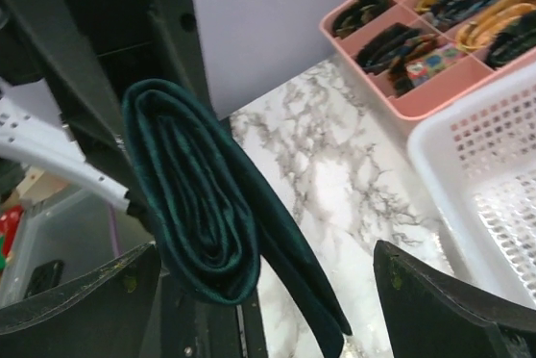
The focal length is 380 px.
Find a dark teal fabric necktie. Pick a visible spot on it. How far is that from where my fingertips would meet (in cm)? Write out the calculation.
Where the fingertips would meet: pixel (264, 250), depth ≈ 14.9 cm
Dark teal fabric necktie: pixel (218, 217), depth ≈ 14.9 cm
Forward = object depth − fingertip depth = 14.9 − 14.9 = 0.0 cm
Right of the fingertips ≈ -1.8 cm
Down from the fingertips ≈ -1.3 cm
Distance = √(forward² + right² + down²) = √(0.0² + (-1.8)² + (-1.3)²) = 2.2 cm
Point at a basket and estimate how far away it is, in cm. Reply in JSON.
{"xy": [499, 159], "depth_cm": 41.7}
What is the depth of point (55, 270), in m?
0.740
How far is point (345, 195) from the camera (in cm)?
52.1
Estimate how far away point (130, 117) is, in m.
0.150
